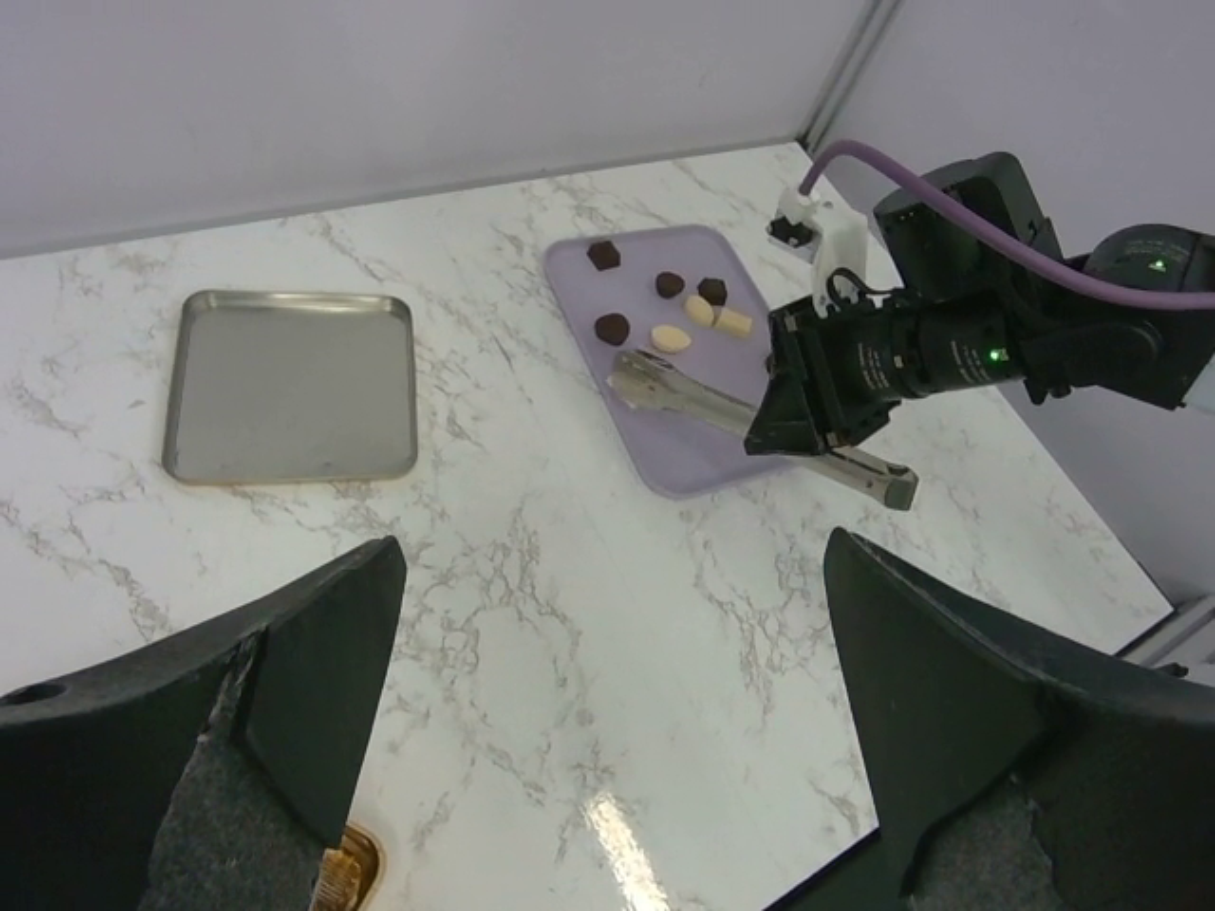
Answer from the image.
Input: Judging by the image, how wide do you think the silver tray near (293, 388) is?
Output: Approximately 19 cm
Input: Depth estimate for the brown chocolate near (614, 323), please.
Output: Approximately 71 cm
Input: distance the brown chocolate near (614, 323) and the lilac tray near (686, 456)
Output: Approximately 15 cm
